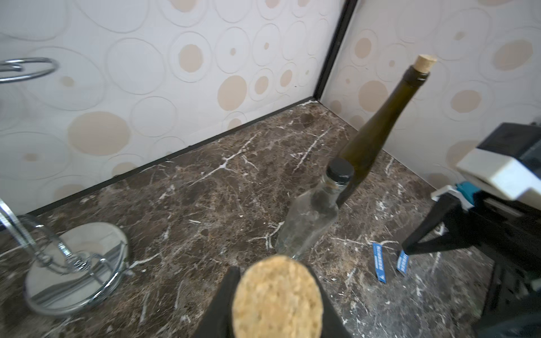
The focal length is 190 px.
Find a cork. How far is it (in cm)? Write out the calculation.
Location: (277, 300)
Edges: (234, 296), (321, 296)
Size in the image = 321 - 234 = 87 px
Physical size ≈ 3.2 cm
Distance = focal length × physical size / size in the image = 190 × 3.2 / 87 = 7.0 cm
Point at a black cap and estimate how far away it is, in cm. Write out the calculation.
Location: (341, 170)
Edges: (333, 180), (346, 160)
Size in the image = √((346 - 333)² + (180 - 160)²) = 24 px
Physical size ≈ 2.7 cm
Distance = focal length × physical size / size in the image = 190 × 2.7 / 24 = 21.4 cm
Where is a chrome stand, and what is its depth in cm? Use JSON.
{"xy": [70, 280], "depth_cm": 31.3}
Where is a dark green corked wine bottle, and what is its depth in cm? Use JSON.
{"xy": [363, 147], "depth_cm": 34.0}
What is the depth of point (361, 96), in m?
0.73
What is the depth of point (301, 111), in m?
0.74
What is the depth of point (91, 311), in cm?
31.0
